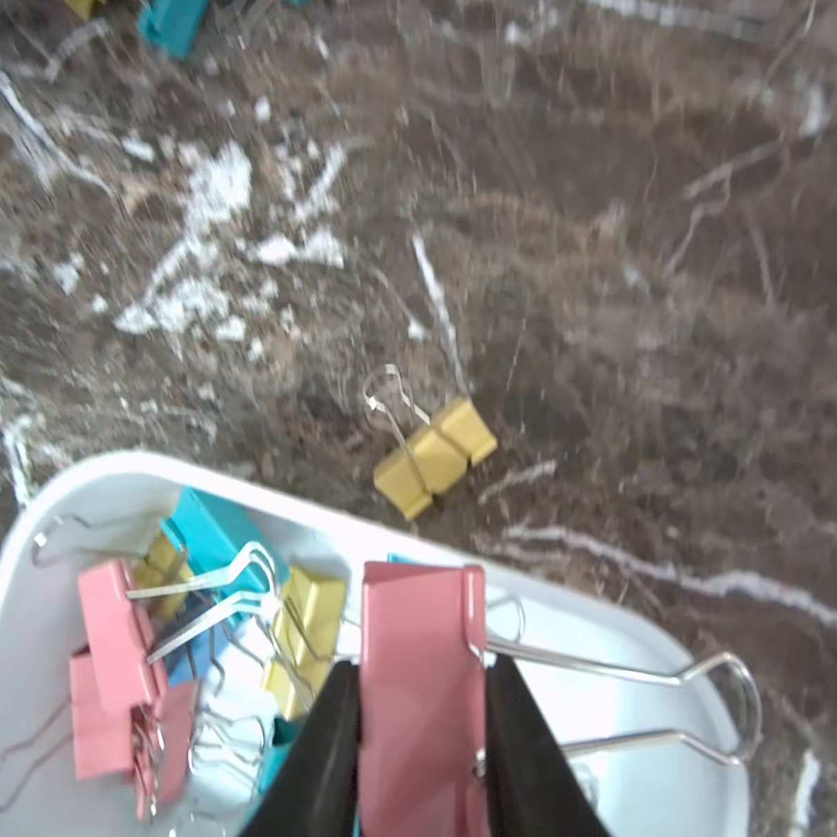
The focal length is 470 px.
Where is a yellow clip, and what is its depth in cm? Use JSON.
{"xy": [312, 594], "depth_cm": 19.0}
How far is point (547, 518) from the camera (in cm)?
20.5
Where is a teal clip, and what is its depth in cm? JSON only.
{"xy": [167, 33], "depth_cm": 23.3}
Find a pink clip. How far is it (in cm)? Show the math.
Location: (130, 681)
Endpoints: (88, 642), (151, 627)
Size in the image = sqrt((151 - 88)^2 + (642 - 627)^2) = 65 px
True size ≈ 2.6 cm
Distance from the camera = focal length * true size / size in the image = 470 * 2.6 / 65 = 18.8 cm
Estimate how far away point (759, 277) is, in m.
0.203
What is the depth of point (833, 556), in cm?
19.1
